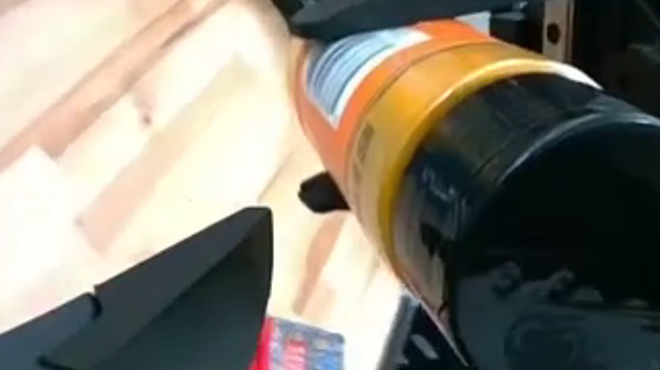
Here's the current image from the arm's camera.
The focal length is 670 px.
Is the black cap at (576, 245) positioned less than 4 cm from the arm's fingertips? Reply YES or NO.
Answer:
YES
